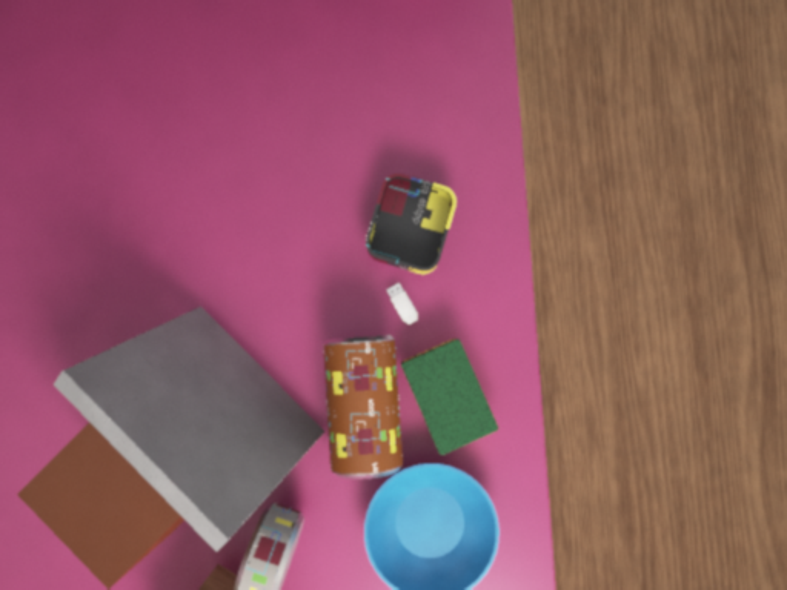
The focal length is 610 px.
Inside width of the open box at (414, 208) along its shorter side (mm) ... 66 millimetres
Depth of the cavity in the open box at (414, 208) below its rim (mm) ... 27 millimetres
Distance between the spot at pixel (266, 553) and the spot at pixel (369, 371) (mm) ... 172 millimetres
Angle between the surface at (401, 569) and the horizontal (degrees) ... 48°
